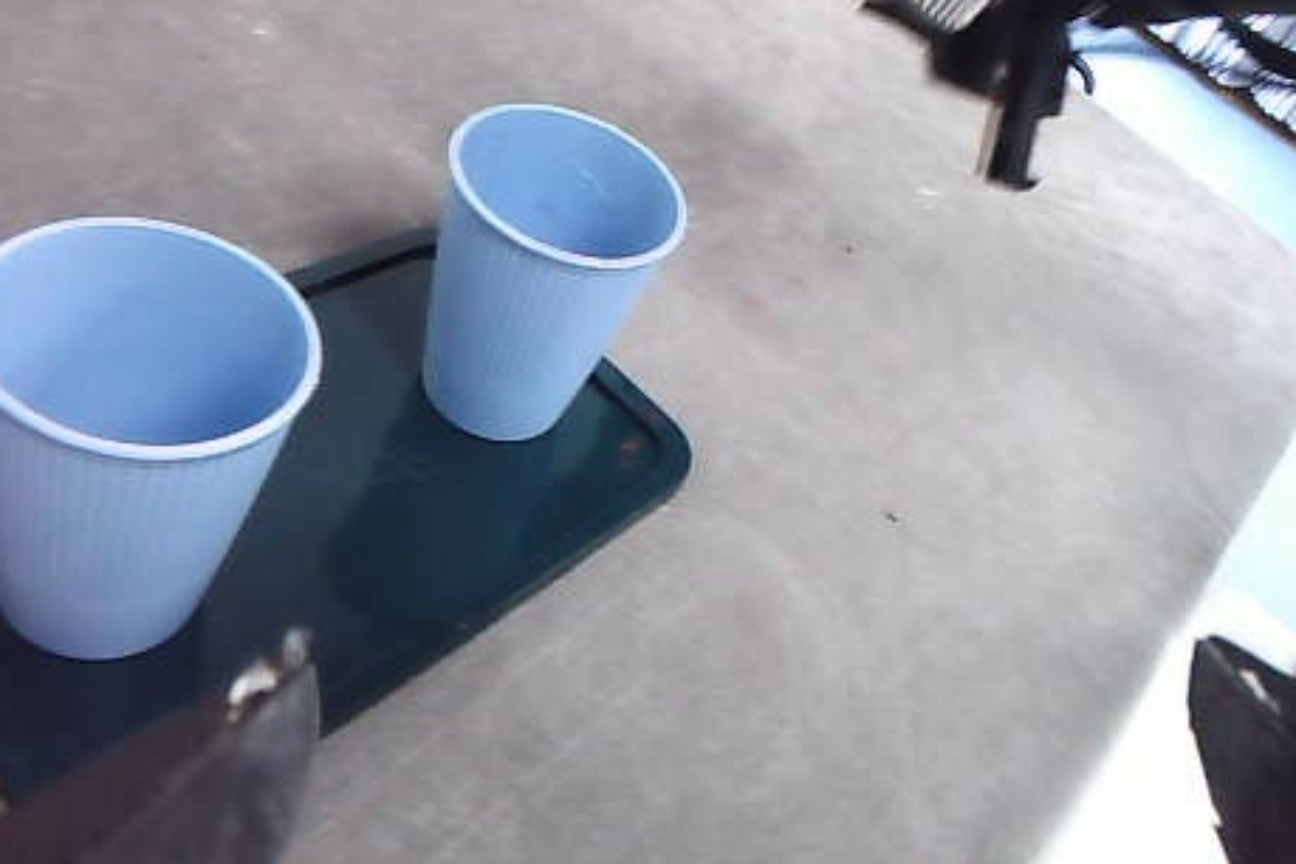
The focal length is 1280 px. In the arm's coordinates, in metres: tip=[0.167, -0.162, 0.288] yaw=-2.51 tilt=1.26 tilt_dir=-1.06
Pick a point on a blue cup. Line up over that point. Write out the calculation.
Blue cup: pixel (529, 289)
Going straight down, the gripper lands: below the picture
Offset right in the picture ~ -0.022 m
Offset up in the picture ~ 0.274 m
Picture right, in the arm's axes = (cos(yaw), sin(yaw)) = (cos(-2.51), sin(-2.51)) = (-0.807, -0.590)
Picture up, in the arm's axes = (-sin(yaw), cos(yaw)) = (0.590, -0.807)
Move = offset right * picture right + offset up * picture up = -0.022 * (-0.807, -0.590) + 0.274 * (0.590, -0.807) = (0.179, -0.208) m
Target = tip + move = (0.167, -0.162) + (0.179, -0.208) = (0.346, -0.370) m
Distance to move = sqrt(0.179**2 + (-0.208)**2) = 0.274 m
Lined up before moving (within 0.02 m)? 0.274 >= 0.02, so no
